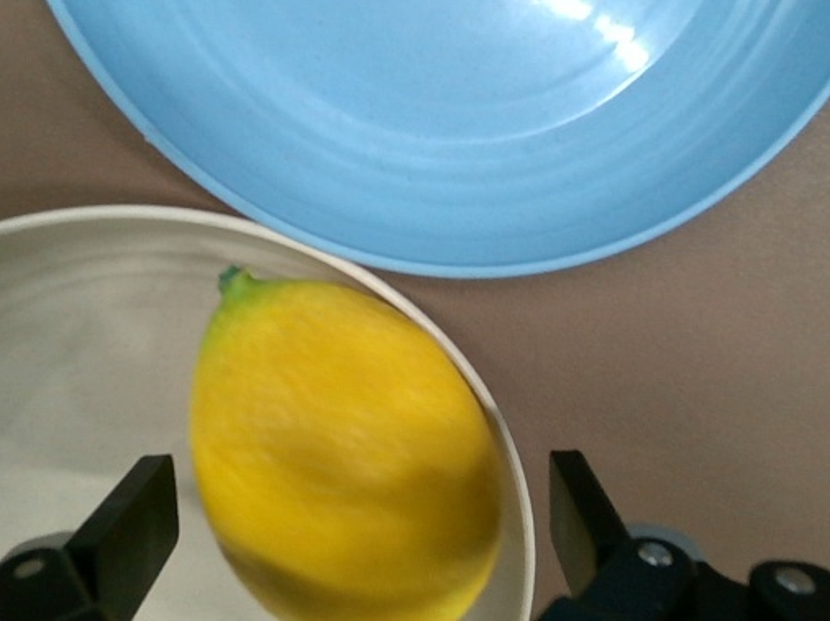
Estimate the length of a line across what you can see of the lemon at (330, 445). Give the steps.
True size: about 6.8 cm
Edges: (191, 441), (496, 451)
Apparent size = sqrt((496 - 191)^2 + (451 - 441)^2) = 305 px
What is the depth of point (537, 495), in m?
0.191
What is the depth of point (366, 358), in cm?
13.6
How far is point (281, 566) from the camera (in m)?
0.128
